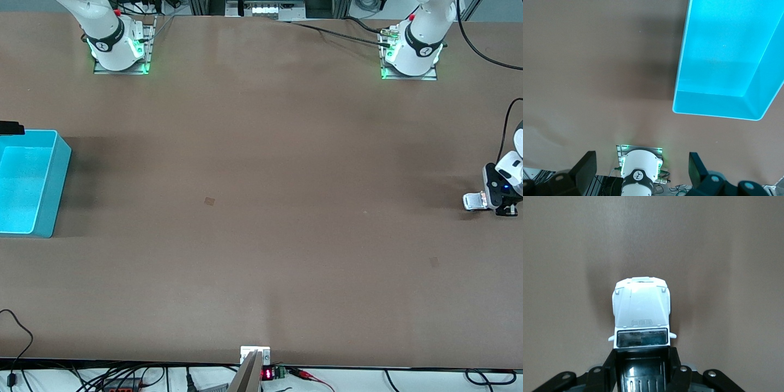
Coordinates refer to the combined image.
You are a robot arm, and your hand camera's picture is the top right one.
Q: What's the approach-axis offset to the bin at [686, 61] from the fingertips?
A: Around 11.7 inches forward.
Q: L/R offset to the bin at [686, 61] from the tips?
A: Looks like 4.1 inches right.
